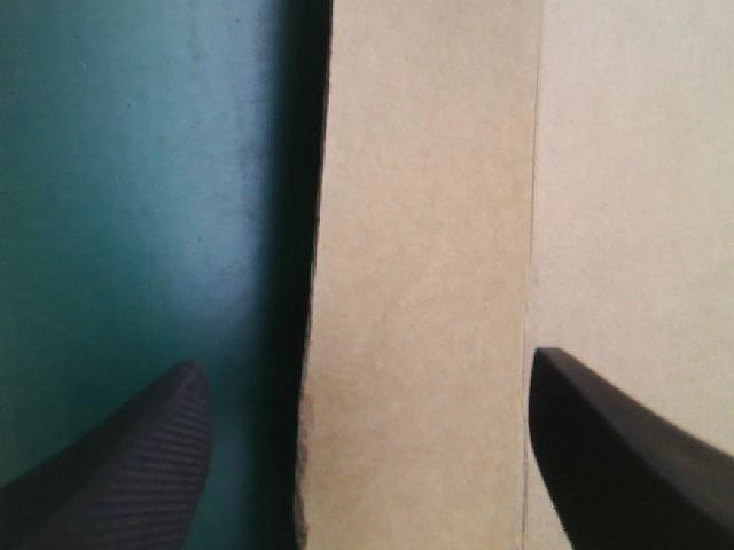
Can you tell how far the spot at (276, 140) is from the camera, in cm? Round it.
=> Its depth is about 18 cm.
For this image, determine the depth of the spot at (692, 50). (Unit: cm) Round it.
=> Around 25 cm.
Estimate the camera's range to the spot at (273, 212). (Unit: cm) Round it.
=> Close to 18 cm.
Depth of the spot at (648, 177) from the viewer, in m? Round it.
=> About 0.24 m from the camera.
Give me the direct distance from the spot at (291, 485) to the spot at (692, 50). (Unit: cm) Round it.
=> My estimate is 24 cm.
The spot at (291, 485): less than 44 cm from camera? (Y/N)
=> Y
